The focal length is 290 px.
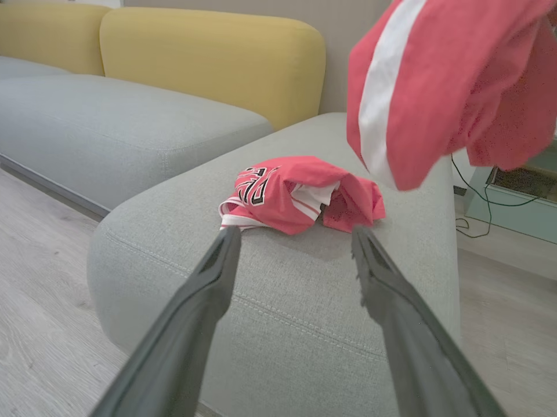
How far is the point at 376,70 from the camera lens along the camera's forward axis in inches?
6.37

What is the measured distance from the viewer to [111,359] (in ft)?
1.99

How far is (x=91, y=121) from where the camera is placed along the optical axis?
842 mm

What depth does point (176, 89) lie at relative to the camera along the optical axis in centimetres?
135.5

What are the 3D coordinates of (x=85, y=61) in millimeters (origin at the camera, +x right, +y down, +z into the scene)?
(-1051, -800, 1566)

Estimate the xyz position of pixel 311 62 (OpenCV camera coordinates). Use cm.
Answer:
(12.9, -57.5, 108.9)

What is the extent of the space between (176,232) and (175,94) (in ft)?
3.09

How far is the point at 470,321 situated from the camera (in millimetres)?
727

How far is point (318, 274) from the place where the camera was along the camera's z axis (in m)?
0.36

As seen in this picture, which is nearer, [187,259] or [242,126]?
[187,259]

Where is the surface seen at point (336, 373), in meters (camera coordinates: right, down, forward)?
(0.062, 0.179, 0.307)

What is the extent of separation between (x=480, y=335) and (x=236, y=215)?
72.2 cm

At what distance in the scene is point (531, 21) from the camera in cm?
12.2

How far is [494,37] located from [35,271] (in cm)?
104.6

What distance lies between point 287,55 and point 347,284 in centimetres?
95.2

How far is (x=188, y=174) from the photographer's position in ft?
1.87

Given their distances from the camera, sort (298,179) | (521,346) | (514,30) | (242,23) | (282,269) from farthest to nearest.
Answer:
(242,23)
(521,346)
(282,269)
(298,179)
(514,30)

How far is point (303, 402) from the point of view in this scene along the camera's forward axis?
1.071 ft

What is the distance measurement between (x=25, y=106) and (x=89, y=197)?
0.41m

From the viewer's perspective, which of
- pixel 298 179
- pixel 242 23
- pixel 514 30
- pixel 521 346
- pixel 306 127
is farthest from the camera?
pixel 242 23

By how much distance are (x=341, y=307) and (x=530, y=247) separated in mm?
1157

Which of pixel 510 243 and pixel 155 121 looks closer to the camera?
pixel 155 121

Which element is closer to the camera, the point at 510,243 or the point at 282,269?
the point at 282,269
